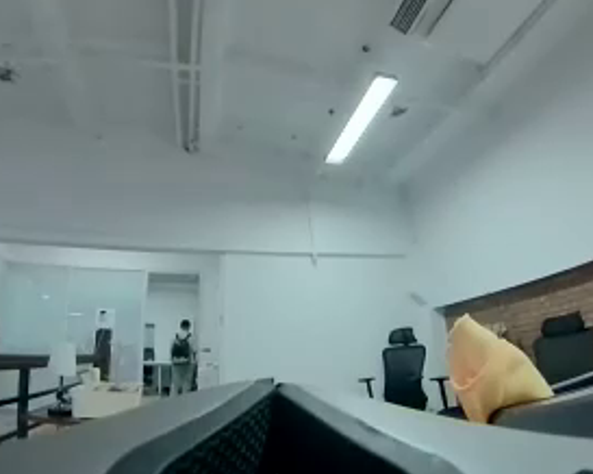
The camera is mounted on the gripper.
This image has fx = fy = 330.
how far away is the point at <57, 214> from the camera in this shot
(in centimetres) Approx. 303.6 cm
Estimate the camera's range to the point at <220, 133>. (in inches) Approx. 139.7 in
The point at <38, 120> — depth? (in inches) Approx. 121.5 in
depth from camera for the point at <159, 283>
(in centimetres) Approx. 537.2 cm
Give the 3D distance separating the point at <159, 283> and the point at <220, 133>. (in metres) Approx. 3.092 m
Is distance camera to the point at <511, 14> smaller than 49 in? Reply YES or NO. NO
